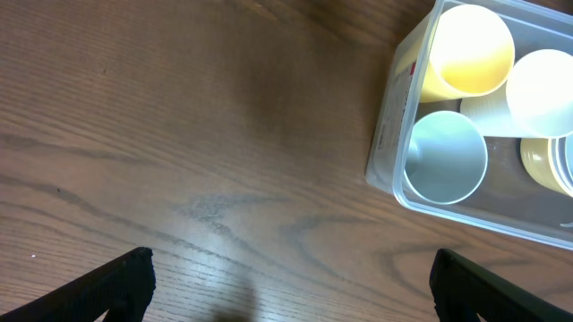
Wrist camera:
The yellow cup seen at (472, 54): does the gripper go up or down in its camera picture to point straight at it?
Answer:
Up.
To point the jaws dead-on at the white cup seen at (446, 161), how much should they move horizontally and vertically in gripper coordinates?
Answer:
15.2 centimeters right, 5.0 centimeters down.
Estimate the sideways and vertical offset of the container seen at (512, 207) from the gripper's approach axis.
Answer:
26.3 centimeters right, 12.4 centimeters down.
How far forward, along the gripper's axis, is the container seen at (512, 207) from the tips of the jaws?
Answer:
21.0 centimeters.
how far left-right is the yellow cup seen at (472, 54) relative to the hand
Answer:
16.7 centimeters right.
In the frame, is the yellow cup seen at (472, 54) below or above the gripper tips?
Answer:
Above.
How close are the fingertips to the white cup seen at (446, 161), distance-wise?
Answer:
24.0 centimeters.
